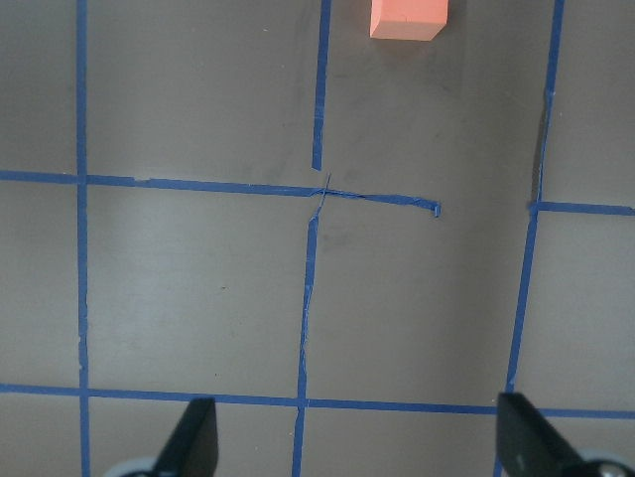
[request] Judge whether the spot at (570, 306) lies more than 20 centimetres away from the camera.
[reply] yes
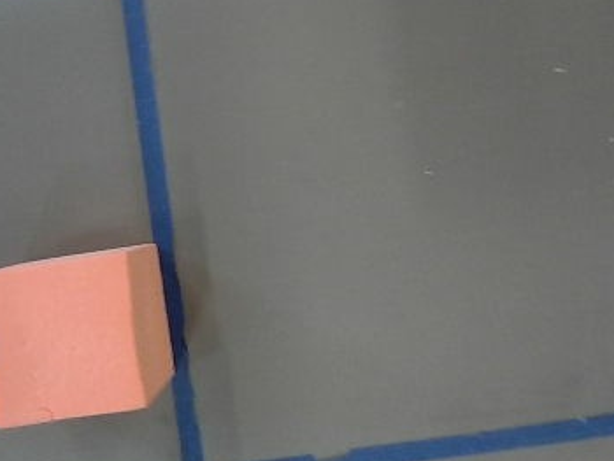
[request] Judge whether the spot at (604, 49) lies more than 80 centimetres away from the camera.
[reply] no
